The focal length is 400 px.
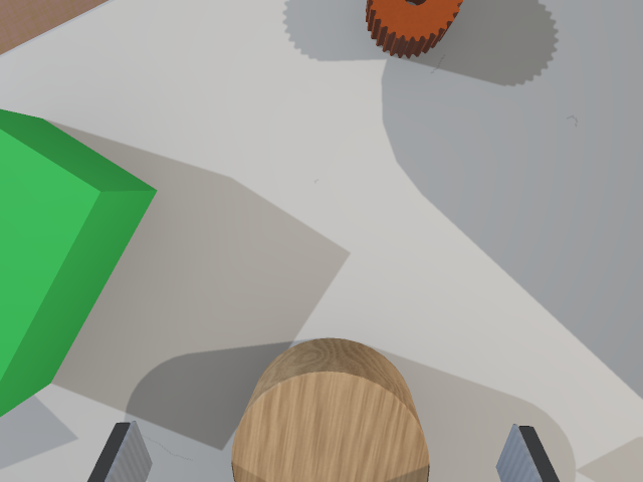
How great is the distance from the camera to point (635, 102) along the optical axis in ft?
0.400

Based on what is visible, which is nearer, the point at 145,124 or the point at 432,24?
the point at 432,24

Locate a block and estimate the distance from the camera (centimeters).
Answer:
(54, 245), 10.5 centimeters

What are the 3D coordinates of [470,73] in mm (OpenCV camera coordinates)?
(46, -51, 123)

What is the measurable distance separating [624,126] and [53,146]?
169mm

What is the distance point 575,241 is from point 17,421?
0.205 m

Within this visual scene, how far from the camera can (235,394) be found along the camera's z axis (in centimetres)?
14.2

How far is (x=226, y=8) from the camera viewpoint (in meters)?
0.125

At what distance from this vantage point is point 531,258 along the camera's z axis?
13.0cm

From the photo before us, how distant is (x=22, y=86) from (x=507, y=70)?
15.5 cm

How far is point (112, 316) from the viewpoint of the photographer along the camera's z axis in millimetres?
141

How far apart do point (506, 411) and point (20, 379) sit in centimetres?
15.6

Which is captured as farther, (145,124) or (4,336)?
(145,124)

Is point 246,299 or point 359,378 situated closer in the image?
point 359,378

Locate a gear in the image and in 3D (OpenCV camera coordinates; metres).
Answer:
(410, 24), at (0.024, -0.058, 0.108)

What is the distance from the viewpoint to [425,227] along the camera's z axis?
13.1cm

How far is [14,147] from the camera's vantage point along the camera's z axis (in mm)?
102

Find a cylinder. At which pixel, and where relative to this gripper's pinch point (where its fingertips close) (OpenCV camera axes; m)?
[331,420], offset (0.002, -0.010, -0.005)

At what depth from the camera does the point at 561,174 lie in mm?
126

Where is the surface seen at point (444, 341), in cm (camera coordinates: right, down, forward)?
(4.1, 3.4, 13.5)
